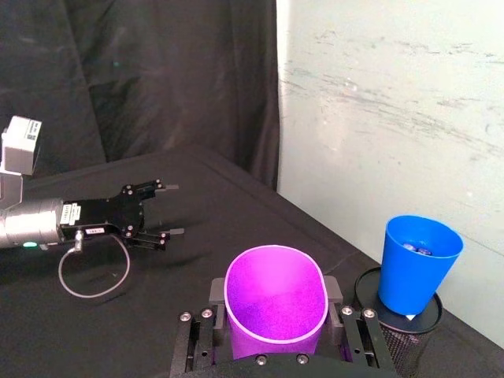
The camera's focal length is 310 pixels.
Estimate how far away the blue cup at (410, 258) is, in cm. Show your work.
True size: about 9.4 cm
Opposite edges: (383, 302), (435, 220)
Size in the image = sqrt((435 - 383)^2 + (302 - 220)^2) = 97 px
Depth = focal length * true size / size in the image = 310 * 9.4 / 97 = 30.0 cm
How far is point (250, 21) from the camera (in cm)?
83.4
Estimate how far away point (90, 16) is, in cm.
65.7
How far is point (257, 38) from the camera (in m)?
0.87
